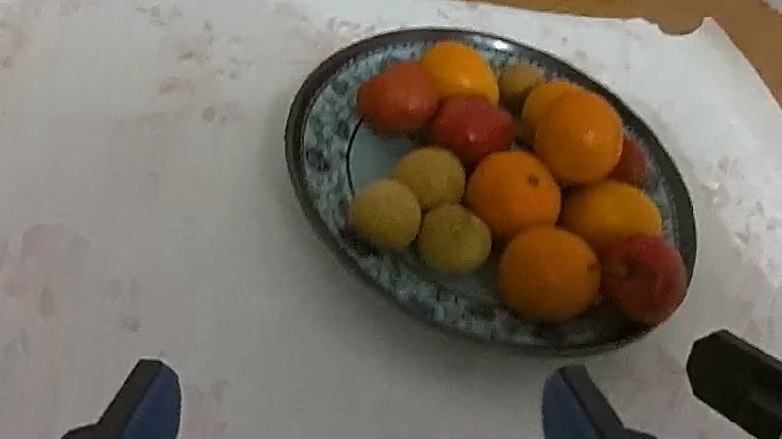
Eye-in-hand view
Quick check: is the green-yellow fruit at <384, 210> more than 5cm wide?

nope

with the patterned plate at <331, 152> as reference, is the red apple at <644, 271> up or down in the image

down

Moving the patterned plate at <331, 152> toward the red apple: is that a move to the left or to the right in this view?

right

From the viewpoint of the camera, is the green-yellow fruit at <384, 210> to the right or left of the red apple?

left

